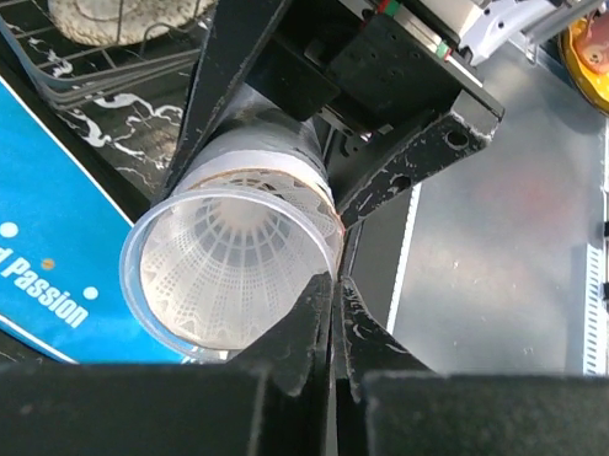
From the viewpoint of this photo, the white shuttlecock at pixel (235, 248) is 17.2 centimeters away.
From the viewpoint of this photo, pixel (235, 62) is 17.7 centimeters away.
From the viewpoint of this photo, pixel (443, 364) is 55.0 centimeters away.
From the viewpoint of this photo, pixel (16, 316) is 37.0 centimeters away.
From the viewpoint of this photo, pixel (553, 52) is 81.3 centimeters away.
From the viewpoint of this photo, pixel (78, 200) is 40.7 centimeters away.
